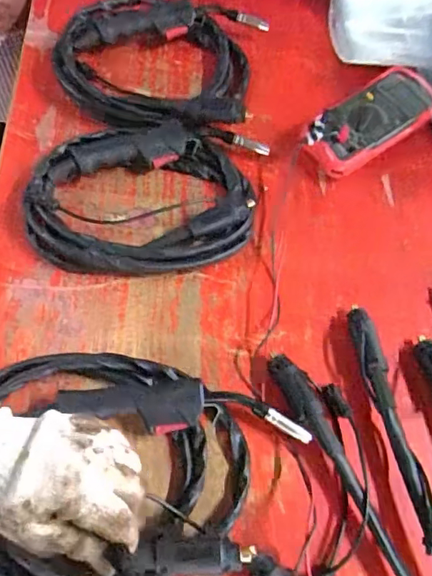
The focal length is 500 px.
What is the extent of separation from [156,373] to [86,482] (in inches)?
8.76

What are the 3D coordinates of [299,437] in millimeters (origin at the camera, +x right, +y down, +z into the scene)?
(90, 162, 550)

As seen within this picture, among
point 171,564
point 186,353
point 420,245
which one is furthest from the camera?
point 420,245

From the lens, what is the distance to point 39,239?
1.991 ft

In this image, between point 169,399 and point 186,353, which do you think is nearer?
point 169,399

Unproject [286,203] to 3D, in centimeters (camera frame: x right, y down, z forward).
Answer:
(9.7, -11.7, 69.6)

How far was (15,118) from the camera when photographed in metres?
0.713

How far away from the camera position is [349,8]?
0.845m

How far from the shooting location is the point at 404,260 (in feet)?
2.237

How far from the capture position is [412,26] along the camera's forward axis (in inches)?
33.49

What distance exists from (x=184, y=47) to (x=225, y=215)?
33.4 centimetres

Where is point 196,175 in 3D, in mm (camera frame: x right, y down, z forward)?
(-28, -158, 699)

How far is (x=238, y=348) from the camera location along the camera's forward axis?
606 millimetres

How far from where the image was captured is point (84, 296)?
609 mm

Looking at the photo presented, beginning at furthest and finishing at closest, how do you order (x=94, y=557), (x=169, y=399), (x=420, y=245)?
(x=420, y=245) > (x=169, y=399) > (x=94, y=557)

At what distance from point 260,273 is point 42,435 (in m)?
0.363

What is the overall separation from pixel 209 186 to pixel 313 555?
1.504 ft

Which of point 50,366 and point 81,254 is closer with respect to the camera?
point 50,366

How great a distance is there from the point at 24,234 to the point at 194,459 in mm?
348

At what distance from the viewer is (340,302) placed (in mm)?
647

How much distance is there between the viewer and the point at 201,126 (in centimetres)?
70.6

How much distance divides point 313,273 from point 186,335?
189 mm

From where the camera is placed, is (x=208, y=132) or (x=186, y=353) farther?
(x=208, y=132)
